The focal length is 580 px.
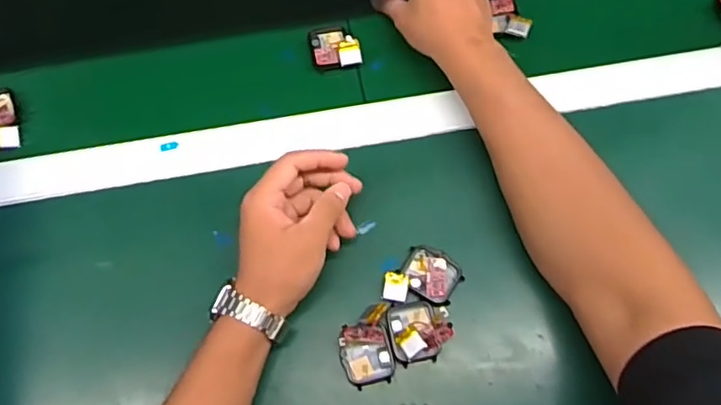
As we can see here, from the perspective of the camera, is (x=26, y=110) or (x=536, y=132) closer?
(x=536, y=132)

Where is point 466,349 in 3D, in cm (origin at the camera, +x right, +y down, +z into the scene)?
(8.1, 11.2, 44.5)

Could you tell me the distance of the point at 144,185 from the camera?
500 millimetres

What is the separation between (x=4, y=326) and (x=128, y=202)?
0.133m

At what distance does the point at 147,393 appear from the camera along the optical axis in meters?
0.446

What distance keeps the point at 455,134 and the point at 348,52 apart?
12.3 centimetres

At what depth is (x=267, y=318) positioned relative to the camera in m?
0.410

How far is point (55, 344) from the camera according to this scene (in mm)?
454

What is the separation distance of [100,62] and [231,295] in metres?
0.280

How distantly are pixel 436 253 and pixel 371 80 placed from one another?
6.97 inches

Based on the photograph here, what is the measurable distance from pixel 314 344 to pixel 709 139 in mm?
377

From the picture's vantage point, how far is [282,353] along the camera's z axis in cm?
43.9

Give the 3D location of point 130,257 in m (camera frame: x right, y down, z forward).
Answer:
(-0.191, 0.046, 0.482)

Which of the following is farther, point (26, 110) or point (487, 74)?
point (26, 110)

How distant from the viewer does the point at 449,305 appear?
458 millimetres

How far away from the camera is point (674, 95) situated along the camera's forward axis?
51.6 cm

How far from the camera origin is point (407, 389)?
1.432ft

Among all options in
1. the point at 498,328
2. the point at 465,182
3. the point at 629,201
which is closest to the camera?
the point at 629,201

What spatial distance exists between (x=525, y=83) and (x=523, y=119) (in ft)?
0.130

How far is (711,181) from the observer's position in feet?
1.630

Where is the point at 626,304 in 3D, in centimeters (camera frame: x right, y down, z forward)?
(17.5, 6.7, 38.4)

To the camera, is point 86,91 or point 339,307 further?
point 86,91

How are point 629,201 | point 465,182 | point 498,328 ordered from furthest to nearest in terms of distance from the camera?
1. point 465,182
2. point 498,328
3. point 629,201
